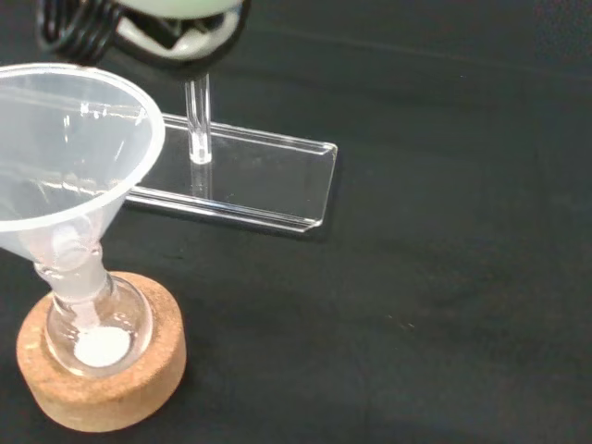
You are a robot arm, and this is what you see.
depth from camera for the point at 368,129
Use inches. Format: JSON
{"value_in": 19.3}

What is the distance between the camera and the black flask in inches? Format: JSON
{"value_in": null}

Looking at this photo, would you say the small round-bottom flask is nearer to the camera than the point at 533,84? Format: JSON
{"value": true}

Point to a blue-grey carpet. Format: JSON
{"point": null}

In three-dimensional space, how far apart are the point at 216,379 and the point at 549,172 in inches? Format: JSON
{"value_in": 12.7}

